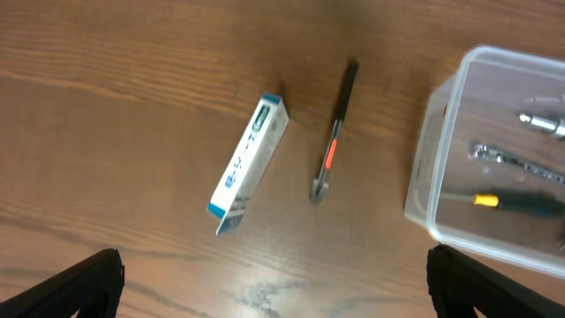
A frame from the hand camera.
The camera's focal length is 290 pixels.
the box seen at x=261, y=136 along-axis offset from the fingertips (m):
0.197
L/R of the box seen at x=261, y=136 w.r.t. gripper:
left
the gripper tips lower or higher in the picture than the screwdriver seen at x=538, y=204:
lower
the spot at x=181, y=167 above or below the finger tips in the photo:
above
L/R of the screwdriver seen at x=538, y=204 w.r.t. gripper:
right
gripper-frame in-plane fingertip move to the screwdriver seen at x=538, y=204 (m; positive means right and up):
(0.304, -0.125)
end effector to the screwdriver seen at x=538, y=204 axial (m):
0.211
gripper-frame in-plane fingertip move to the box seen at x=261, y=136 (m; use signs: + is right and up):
(-0.022, -0.033)
